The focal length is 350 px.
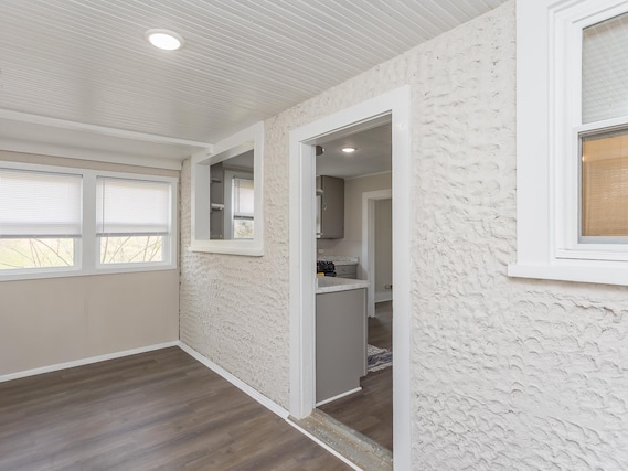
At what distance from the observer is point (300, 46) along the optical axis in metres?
1.78

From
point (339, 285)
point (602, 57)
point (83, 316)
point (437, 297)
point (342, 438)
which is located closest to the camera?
point (602, 57)

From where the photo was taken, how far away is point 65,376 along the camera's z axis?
337 cm

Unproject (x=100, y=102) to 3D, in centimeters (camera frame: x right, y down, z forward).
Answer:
(-150, -94, 240)

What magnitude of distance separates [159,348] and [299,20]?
13.2 feet

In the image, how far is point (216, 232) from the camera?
4.35 metres

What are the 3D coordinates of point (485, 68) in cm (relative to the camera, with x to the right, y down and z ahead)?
(74, -72, 154)

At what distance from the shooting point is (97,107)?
2494 millimetres

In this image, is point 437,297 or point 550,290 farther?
point 437,297

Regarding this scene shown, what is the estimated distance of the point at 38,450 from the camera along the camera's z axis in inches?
87.0

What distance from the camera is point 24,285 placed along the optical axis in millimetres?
3393

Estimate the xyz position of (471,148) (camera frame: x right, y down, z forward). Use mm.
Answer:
(708, -392, 1591)

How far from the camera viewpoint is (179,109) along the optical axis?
261 cm

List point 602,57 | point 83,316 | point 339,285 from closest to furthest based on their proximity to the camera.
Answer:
point 602,57
point 339,285
point 83,316

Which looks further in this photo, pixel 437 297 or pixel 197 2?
pixel 437 297

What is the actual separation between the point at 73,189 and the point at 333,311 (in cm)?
309

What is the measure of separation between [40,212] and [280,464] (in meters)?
3.38

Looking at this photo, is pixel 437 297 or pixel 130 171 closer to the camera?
pixel 437 297

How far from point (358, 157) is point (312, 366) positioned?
2.81m

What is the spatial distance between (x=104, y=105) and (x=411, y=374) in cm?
268

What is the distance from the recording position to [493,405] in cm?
151

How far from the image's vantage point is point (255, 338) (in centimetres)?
298

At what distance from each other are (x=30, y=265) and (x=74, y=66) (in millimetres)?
2545
